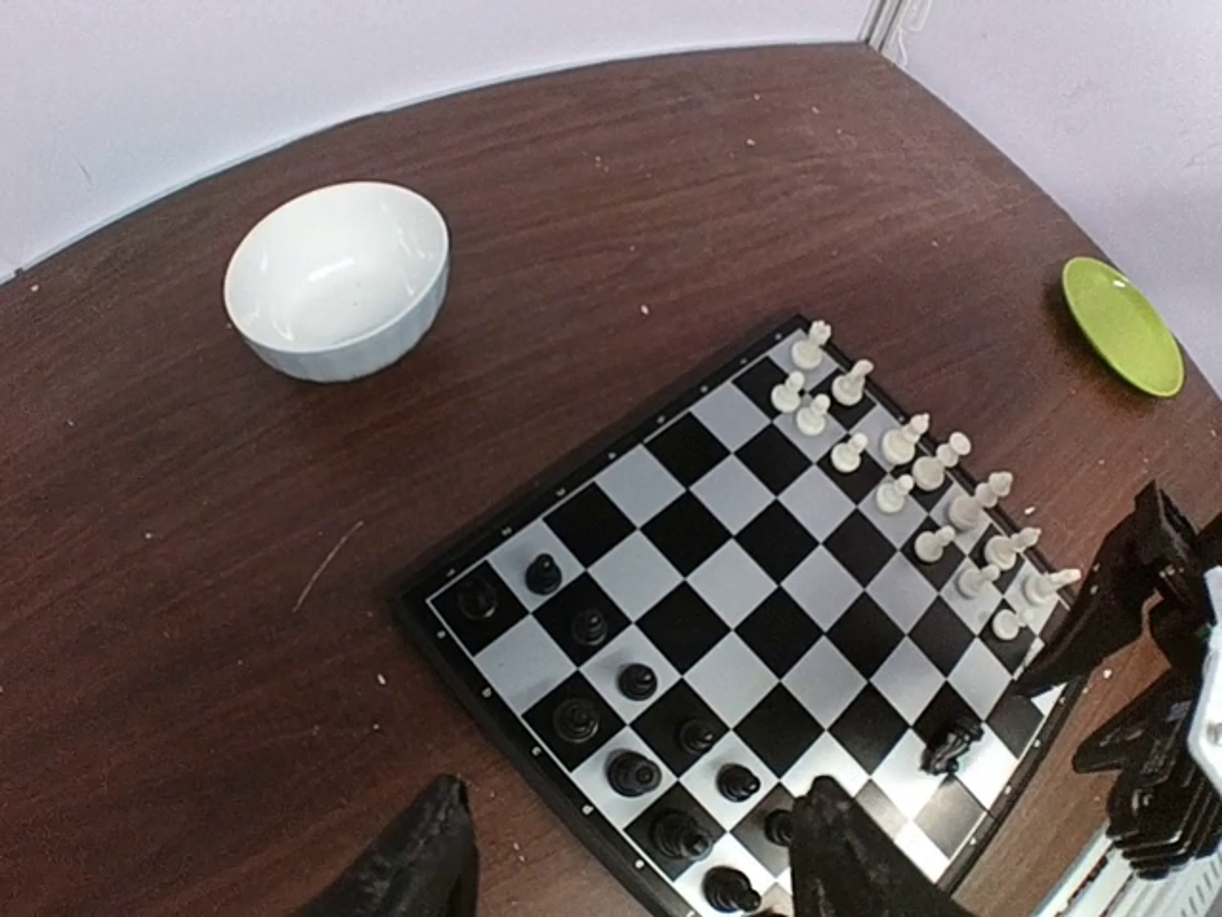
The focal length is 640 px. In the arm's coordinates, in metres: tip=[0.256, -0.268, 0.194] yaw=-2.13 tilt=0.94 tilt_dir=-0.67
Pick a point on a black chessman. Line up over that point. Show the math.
Black chessman: at (634, 774)
Going straight down, the gripper lands at: (575, 807)
Gap right in the picture ≈ 0.023 m
Gap up in the picture ≈ 0.014 m
Picture right, in the arm's axes = (cos(yaw), sin(yaw)) = (cos(-2.13), sin(-2.13)) = (-0.531, -0.848)
Picture up, in the arm's axes = (-sin(yaw), cos(yaw)) = (0.848, -0.531)
Move = gap right * picture right + gap up * picture up = 0.023 * (-0.531, -0.848) + 0.014 * (0.848, -0.531) = (0.000, -0.027) m
Target = tip + move = (0.256, -0.268) + (0.000, -0.027) = (0.256, -0.295) m
Length of the move = sqrt(0.000^2 + (-0.027)^2) = 0.027 m
Lined up before the move (within 0.02 m)? 0.027 >= 0.02, so no
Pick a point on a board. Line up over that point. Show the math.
Board: at (745, 568)
Going straight down, the gripper lands at: (575, 807)
Gap right in the picture ≈ 0.076 m
Gap up in the picture ≈ 0.107 m
Picture right, in the arm's axes = (cos(yaw), sin(yaw)) = (cos(-2.13), sin(-2.13)) = (-0.531, -0.848)
Picture up, in the arm's axes = (-sin(yaw), cos(yaw)) = (0.848, -0.531)
Move = gap right * picture right + gap up * picture up = 0.076 * (-0.531, -0.848) + 0.107 * (0.848, -0.531) = (0.050, -0.121) m
Target = tip + move = (0.256, -0.268) + (0.050, -0.121) = (0.306, -0.389) m
Length of the move = sqrt(0.050^2 + (-0.121)^2) = 0.131 m
Lined up before the move (within 0.02 m)? 0.131 >= 0.02, so no
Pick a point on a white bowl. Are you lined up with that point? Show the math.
White bowl: at (337, 277)
Going straight down, the gripper lands at: (575, 807)
Gap right in the picture ≈ -0.150 m
Gap up in the picture ≈ 0.261 m
Picture right, in the arm's axes = (cos(yaw), sin(yaw)) = (cos(-2.13), sin(-2.13)) = (-0.531, -0.848)
Picture up, in the arm's axes = (-sin(yaw), cos(yaw)) = (0.848, -0.531)
Move = gap right * picture right + gap up * picture up = -0.150 * (-0.531, -0.848) + 0.261 * (0.848, -0.531) = (0.301, -0.011) m
Target = tip + move = (0.256, -0.268) + (0.301, -0.011) = (0.557, -0.279) m
Length of the move = sqrt(0.301^2 + (-0.011)^2) = 0.301 m
Lined up (within 0.02 m)? 0.301 >= 0.02, so no
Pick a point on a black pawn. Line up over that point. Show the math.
Black pawn: at (728, 889)
Going straight down, the gripper lands at: (575, 807)
Gap right in the picture ≈ 0.062 m
Gap up in the picture ≈ -0.035 m
Picture right, in the arm's axes = (cos(yaw), sin(yaw)) = (cos(-2.13), sin(-2.13)) = (-0.531, -0.848)
Picture up, in the arm's axes = (-sin(yaw), cos(yaw)) = (0.848, -0.531)
Move = gap right * picture right + gap up * picture up = 0.062 * (-0.531, -0.848) + (-0.035) * (0.848, -0.531) = (-0.063, -0.034) m
Target = tip + move = (0.256, -0.268) + (-0.063, -0.034) = (0.193, -0.302) m
Length of the move = sqrt((-0.063)^2 + (-0.034)^2) = 0.072 m
Lined up before the move (within 0.02 m)? 0.072 >= 0.02, so no
